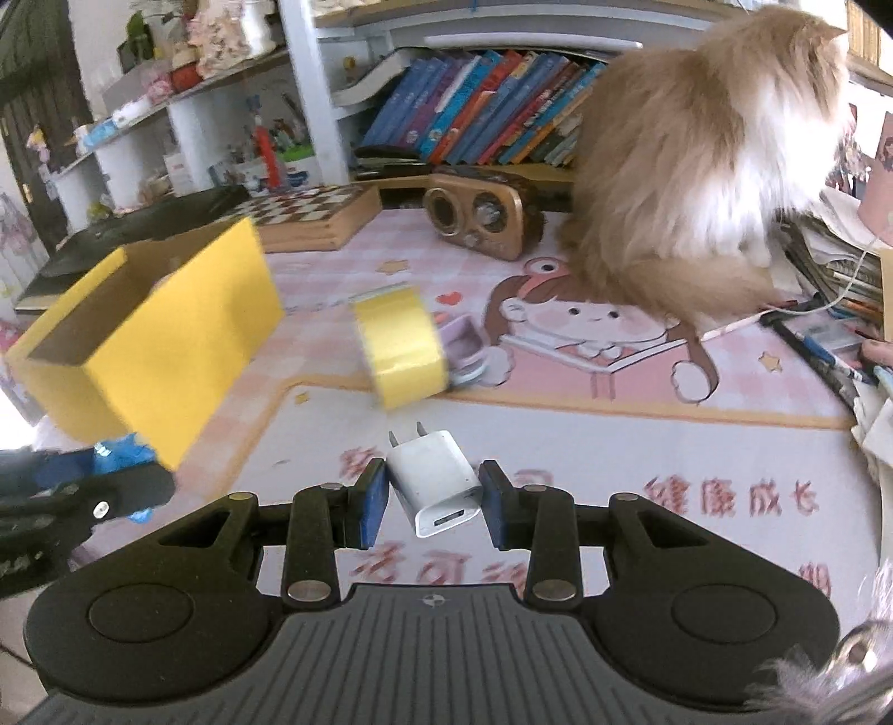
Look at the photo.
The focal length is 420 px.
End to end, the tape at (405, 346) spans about 73 mm.
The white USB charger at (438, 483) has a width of 25 mm.
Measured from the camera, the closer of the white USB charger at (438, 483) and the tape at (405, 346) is the white USB charger.
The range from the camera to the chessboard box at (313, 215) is 511 mm.
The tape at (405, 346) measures 46 mm across.
